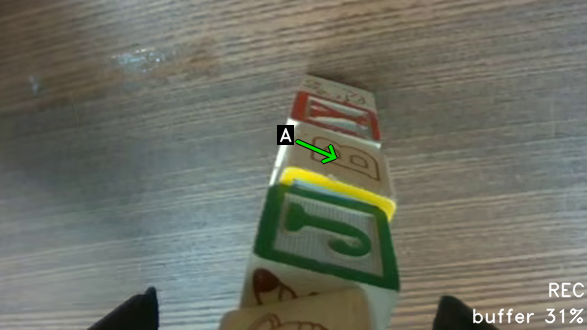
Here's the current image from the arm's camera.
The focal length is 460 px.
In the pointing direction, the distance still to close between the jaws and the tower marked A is 3.9 cm.
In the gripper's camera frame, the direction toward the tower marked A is up.
